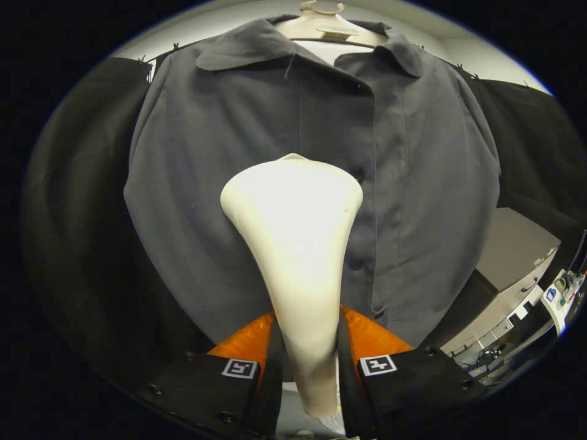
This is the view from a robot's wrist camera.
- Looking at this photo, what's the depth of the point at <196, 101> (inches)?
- Approximately 5.2 inches.
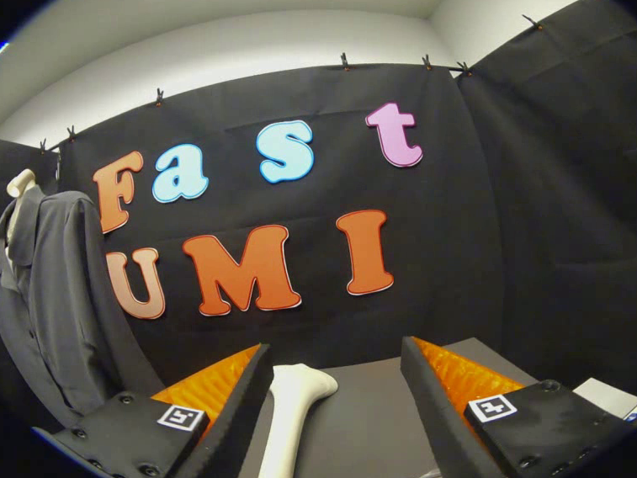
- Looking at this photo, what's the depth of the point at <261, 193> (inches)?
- Approximately 36.5 inches.
